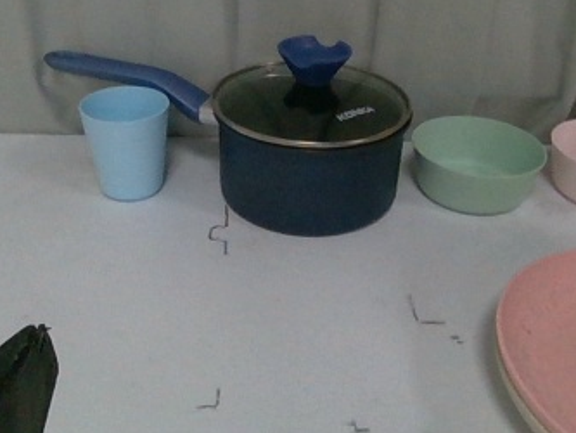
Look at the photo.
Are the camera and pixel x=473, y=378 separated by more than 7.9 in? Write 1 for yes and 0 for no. 1
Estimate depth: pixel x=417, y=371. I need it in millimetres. 455 mm
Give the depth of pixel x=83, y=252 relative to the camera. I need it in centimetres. 55.2 cm
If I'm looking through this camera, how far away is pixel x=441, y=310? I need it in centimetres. 50.7 cm
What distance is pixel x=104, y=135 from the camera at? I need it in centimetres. 56.2 cm
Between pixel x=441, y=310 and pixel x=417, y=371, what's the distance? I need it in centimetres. 6.7 cm
